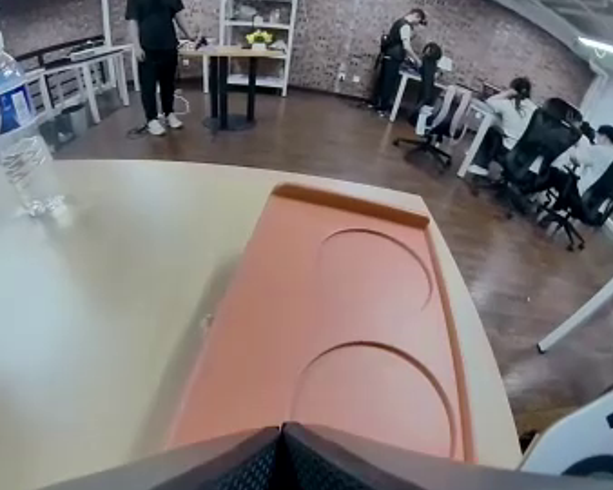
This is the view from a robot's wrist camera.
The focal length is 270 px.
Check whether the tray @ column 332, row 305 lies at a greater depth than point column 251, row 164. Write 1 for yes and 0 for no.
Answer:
0
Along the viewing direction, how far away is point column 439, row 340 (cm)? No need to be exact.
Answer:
Around 15 centimetres.
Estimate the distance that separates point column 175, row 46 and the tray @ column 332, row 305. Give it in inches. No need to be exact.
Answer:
Around 111 inches.
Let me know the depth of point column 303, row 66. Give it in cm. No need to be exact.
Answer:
Around 401 centimetres.
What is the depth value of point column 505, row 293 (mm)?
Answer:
Around 1539 millimetres.
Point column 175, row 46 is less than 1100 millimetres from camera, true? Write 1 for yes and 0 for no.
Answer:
0
